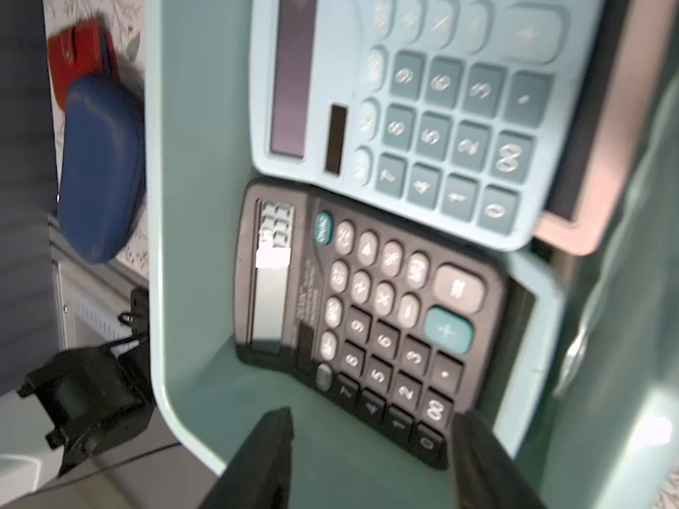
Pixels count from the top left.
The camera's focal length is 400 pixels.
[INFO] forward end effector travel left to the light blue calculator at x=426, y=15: 122 mm
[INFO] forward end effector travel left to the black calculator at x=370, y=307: 107 mm
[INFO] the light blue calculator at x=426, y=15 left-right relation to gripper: right
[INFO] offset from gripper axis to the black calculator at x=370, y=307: 4 mm left and 55 mm down
